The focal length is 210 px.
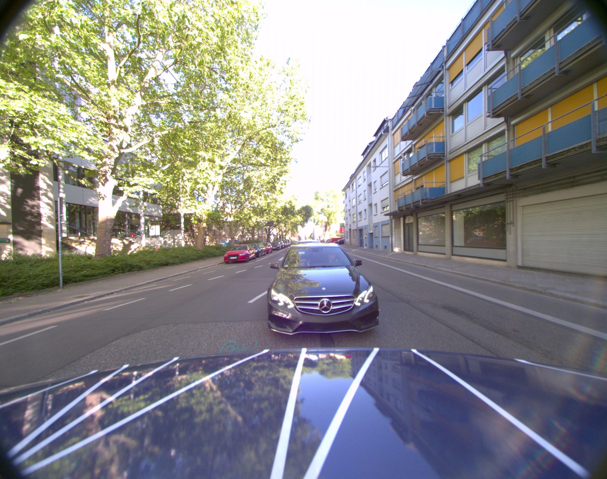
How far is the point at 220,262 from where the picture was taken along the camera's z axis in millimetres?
17099

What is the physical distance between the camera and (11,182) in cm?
1214

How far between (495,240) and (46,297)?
2543 cm

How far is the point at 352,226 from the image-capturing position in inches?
1616

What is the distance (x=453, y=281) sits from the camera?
831cm

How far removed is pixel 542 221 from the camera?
26.0ft

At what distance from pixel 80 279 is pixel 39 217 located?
986 cm

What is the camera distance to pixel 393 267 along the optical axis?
12.1m

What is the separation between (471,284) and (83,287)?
47.9 feet

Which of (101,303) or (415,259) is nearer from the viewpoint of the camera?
(101,303)

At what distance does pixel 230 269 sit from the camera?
43.7 ft

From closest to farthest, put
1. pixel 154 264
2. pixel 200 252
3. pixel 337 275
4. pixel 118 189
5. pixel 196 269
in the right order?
pixel 337 275
pixel 118 189
pixel 154 264
pixel 196 269
pixel 200 252

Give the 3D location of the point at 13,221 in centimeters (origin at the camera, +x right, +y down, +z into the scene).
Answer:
(-1667, -117, 1221)

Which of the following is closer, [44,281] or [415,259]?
[44,281]

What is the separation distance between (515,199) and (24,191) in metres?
25.7

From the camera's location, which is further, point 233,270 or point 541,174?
point 233,270

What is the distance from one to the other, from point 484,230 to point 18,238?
31083 millimetres

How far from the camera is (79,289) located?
7.94m

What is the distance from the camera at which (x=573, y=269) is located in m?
7.02

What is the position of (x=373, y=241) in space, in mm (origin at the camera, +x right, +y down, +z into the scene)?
(8980, -20, 27670)

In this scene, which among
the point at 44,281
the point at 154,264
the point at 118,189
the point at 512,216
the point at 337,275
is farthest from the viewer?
the point at 154,264

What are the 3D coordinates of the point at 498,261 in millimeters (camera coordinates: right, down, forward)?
(8917, 881, 9781)

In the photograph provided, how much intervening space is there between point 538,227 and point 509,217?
1.13 metres
